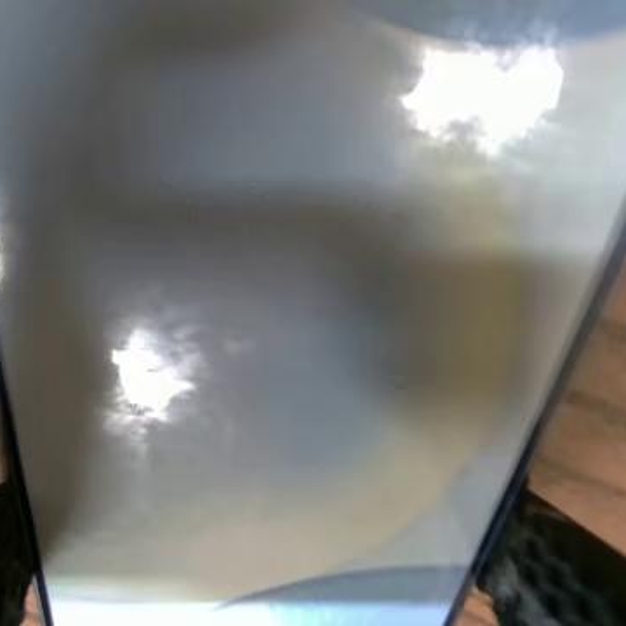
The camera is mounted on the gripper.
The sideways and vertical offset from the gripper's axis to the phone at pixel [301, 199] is 5 millimetres right and 54 millimetres up.
